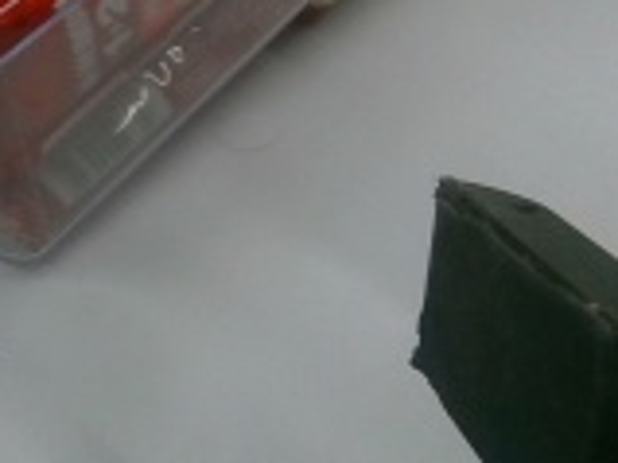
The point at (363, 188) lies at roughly 21 centimetres from the camera.
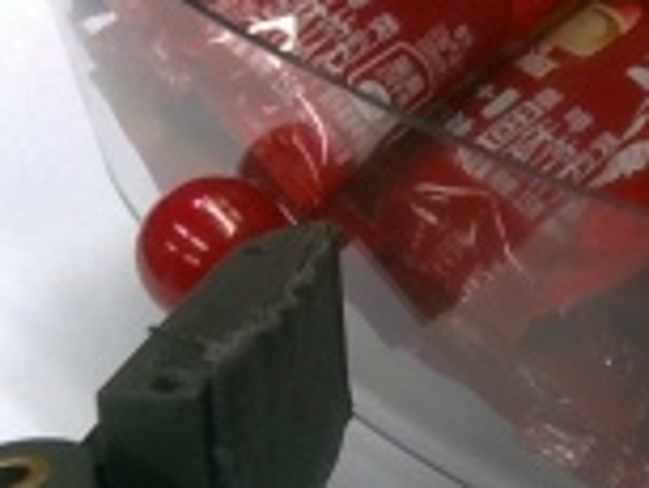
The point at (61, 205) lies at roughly 20 centimetres from the camera.
